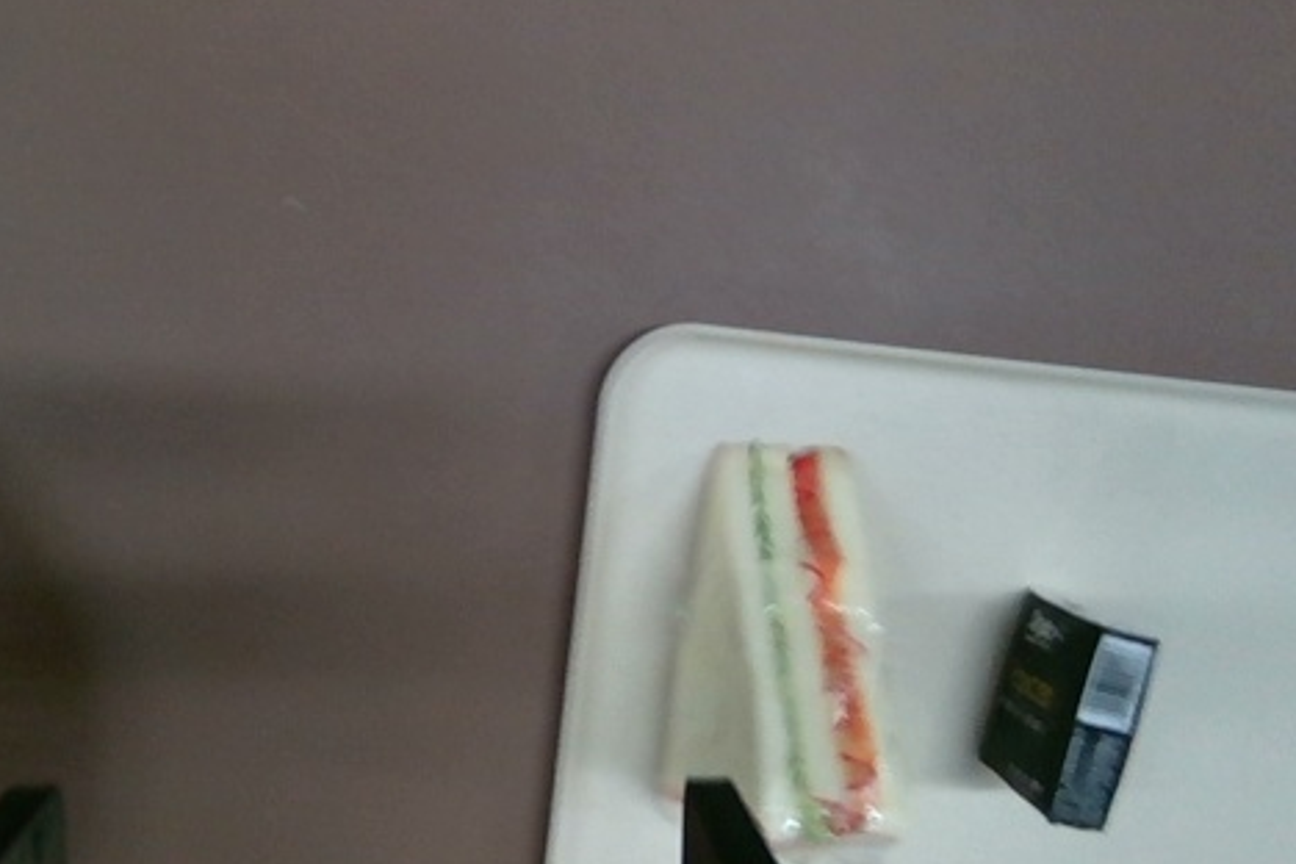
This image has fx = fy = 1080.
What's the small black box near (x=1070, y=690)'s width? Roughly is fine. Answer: To grasp the small black box near (x=1070, y=690), the gripper must open about 5 cm.
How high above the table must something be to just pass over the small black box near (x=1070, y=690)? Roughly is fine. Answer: Measured up from the table, the highest point of the small black box near (x=1070, y=690) is at 6 cm.
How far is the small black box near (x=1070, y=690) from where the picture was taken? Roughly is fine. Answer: The small black box near (x=1070, y=690) sits 38 cm from the camera.
